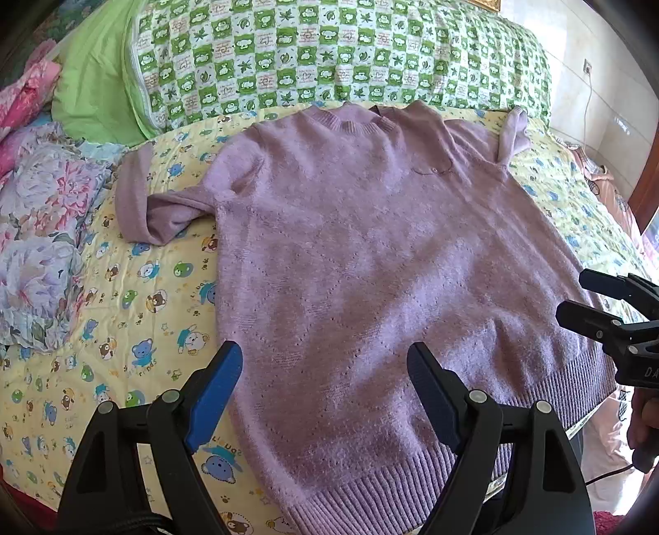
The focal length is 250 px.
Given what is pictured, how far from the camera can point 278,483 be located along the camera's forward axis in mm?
135

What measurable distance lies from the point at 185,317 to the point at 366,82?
0.565m

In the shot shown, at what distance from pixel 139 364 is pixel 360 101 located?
0.613 metres

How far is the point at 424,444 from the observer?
15.6cm

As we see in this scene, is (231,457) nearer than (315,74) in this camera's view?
Yes

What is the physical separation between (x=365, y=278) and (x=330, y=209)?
0.108 metres

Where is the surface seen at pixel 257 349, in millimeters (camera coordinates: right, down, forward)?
(-58, 62, 206)

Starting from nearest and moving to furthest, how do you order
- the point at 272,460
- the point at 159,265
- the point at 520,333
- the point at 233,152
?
the point at 272,460 < the point at 520,333 < the point at 159,265 < the point at 233,152

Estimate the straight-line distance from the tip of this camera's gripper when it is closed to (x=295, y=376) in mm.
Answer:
82

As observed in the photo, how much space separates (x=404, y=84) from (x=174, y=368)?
26.66 inches

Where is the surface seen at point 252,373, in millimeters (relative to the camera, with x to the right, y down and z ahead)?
(-60, 80, 195)

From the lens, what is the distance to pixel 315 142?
0.378 metres

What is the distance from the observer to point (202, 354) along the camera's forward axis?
21.8 centimetres

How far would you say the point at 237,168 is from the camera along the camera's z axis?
33.3 centimetres

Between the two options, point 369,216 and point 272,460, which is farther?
point 369,216

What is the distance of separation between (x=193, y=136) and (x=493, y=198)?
1.801 feet

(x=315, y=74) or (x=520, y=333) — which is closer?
(x=520, y=333)

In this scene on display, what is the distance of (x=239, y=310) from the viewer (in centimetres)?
22.4

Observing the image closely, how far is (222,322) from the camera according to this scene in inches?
8.45

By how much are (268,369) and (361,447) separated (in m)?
0.098

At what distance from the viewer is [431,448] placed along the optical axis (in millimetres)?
152

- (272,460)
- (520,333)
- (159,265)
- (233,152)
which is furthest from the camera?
(233,152)

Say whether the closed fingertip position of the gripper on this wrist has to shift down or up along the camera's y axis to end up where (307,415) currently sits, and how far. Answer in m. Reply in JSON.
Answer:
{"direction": "down", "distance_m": 0.071}

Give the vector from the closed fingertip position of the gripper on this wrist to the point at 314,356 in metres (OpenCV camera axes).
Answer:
(-0.009, 0.030, 0.070)

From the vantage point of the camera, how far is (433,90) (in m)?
0.461

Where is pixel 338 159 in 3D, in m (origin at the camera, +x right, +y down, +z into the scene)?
(0.021, -0.183, 0.367)

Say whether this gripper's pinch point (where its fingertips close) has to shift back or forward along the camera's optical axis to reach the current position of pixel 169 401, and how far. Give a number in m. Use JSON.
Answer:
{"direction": "back", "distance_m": 0.065}
